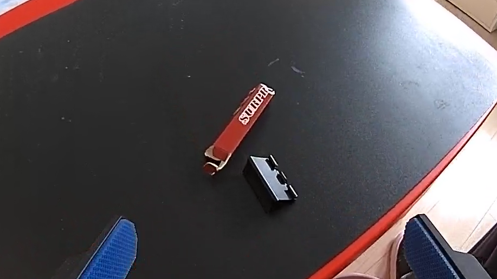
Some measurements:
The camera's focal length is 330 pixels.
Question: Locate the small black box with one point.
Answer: x=269, y=185

